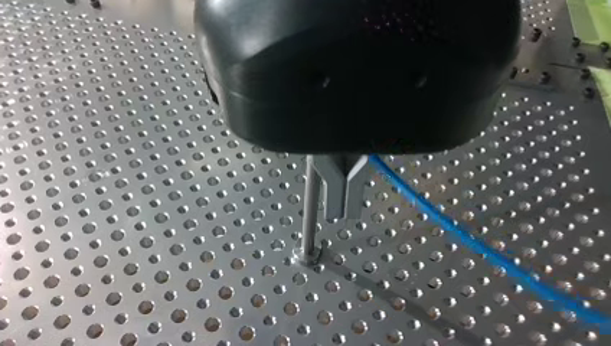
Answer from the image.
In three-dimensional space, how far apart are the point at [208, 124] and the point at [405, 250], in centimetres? about 18.4 centimetres
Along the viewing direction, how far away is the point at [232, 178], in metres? about 0.318 metres
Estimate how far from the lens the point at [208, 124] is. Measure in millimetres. about 354 millimetres
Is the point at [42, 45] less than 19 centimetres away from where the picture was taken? no
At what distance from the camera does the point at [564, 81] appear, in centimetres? about 41.7 centimetres
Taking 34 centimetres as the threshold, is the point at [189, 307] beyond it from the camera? no
